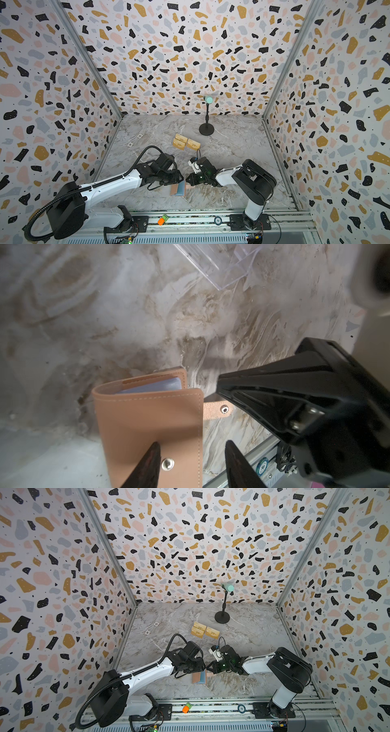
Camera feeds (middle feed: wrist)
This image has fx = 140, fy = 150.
The gap between the jaw tips and the snap button at <167, 464> is about 2cm.
